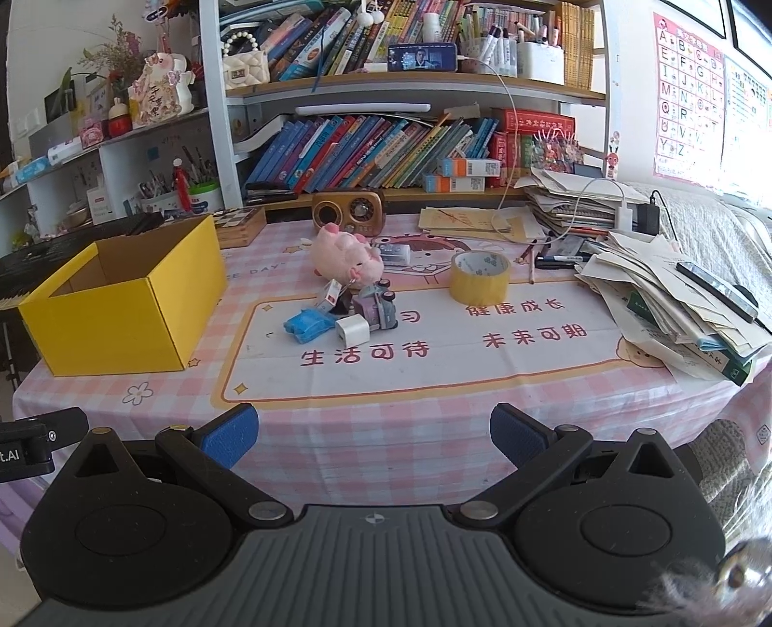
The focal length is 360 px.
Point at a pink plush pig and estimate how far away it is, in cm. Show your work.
Location: (345, 256)
Edge pixels: (311, 243), (383, 272)
Apparent size = √((383 − 311)² + (272 − 243)²) = 78 px
Actual size ≈ 10.8 cm
Depth = focal length × actual size ÷ apparent size = 360 × 10.8 ÷ 78 = 49.8 cm
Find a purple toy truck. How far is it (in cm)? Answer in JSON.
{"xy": [377, 306], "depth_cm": 39.7}
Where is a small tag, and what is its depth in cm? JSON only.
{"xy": [331, 293], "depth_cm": 43.6}
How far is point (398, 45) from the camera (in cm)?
63.1
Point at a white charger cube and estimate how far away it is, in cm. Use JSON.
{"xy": [352, 331], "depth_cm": 37.8}
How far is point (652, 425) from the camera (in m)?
0.309
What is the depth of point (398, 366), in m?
0.361
